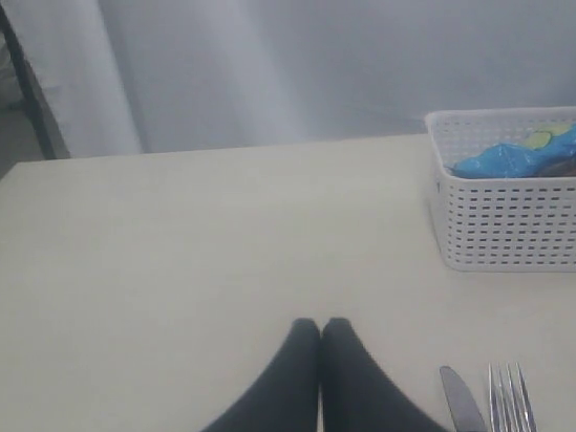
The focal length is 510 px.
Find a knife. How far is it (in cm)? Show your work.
Location: (469, 425)
Endpoints: (452, 416), (477, 409)
Span in pixels = √((477 − 452)² + (416 − 409)²) = 26 px
True span ≈ 1.7 cm
Distance from the camera = focal length × true span / span in pixels = 510 × 1.7 / 26 = 33.3 cm
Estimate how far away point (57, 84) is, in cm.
72.6
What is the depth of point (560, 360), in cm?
35.2
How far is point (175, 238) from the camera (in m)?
0.506
